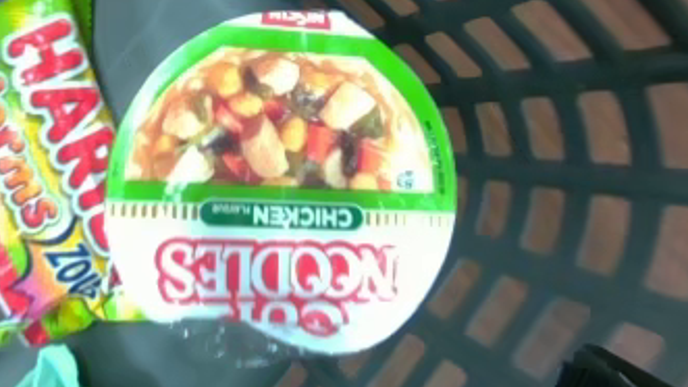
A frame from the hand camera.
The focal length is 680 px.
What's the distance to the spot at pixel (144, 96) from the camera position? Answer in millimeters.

174mm.

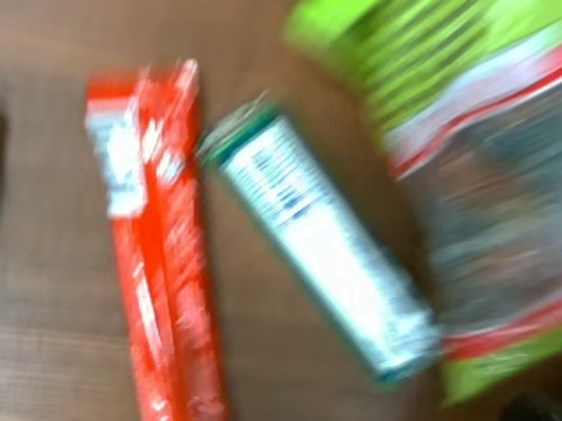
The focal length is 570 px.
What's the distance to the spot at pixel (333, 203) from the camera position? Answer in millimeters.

165mm.

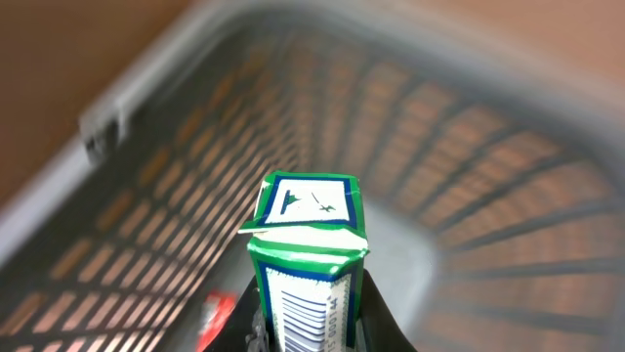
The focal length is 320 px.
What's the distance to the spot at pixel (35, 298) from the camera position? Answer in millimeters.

177mm.

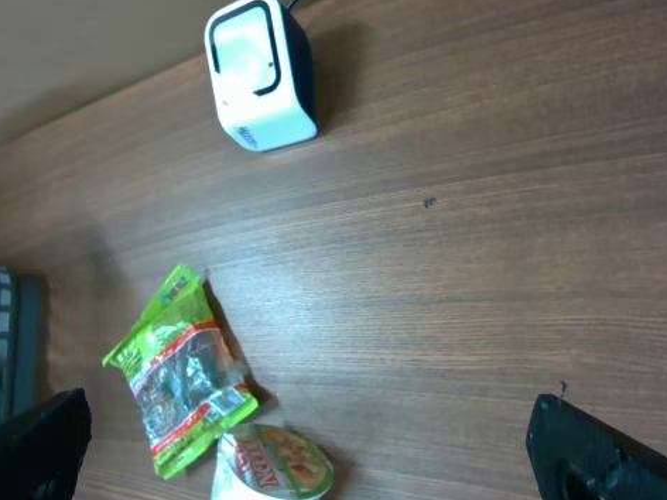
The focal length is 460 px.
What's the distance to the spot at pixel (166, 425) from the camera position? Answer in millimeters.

440mm.

